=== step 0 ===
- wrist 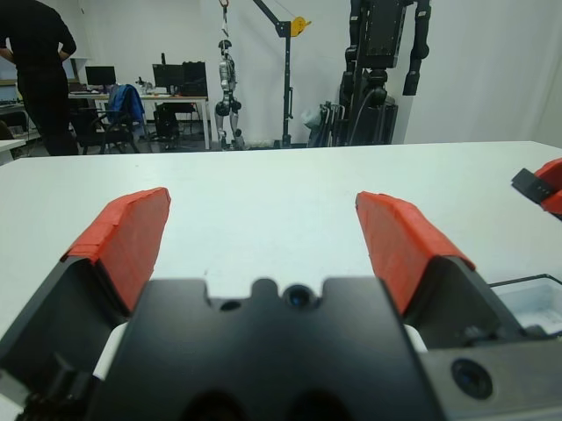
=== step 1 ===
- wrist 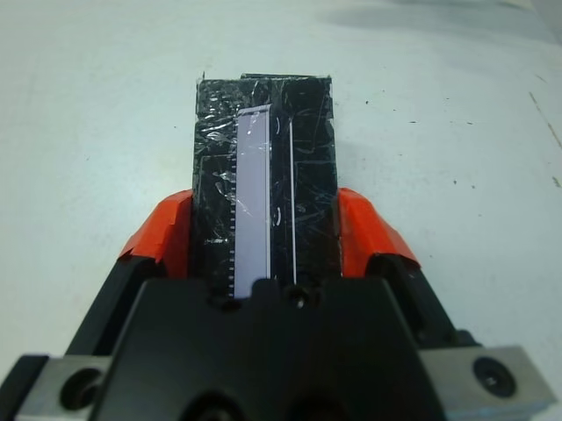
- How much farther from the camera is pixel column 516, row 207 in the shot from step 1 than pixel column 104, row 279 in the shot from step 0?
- 2.3 inches
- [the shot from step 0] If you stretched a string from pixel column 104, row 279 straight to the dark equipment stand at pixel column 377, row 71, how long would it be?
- 77.0 inches
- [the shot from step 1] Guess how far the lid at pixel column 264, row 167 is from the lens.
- 4.4 inches
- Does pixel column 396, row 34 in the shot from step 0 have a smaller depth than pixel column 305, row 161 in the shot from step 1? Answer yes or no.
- No
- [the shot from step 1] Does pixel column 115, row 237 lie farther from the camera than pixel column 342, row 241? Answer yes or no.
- Yes
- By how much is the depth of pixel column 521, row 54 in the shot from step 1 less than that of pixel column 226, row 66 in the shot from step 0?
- 86.8 inches
